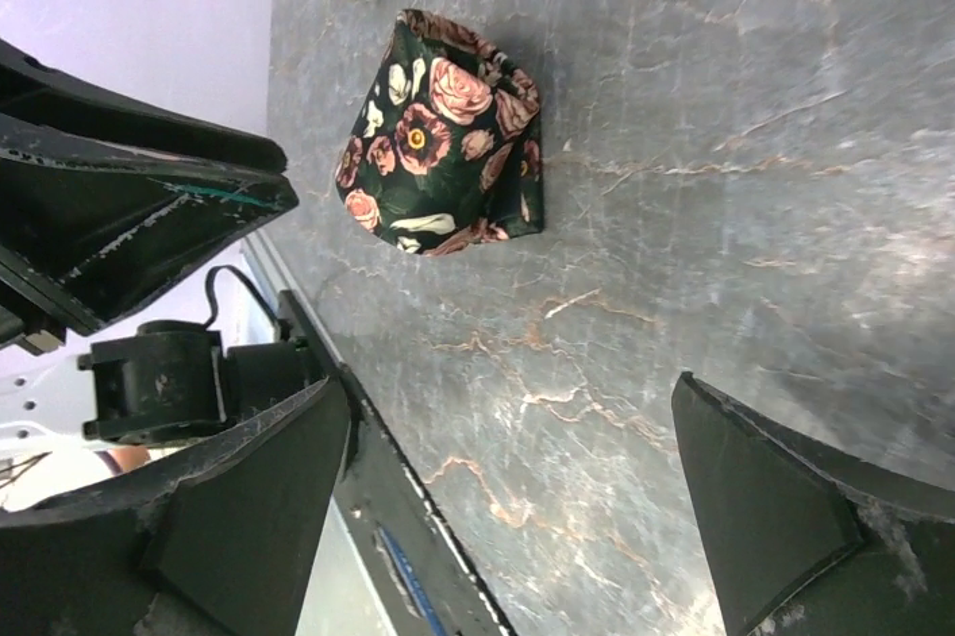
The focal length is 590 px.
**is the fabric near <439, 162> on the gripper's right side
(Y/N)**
N

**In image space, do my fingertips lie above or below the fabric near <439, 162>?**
below

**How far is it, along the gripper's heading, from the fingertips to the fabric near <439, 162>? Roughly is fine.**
9 centimetres

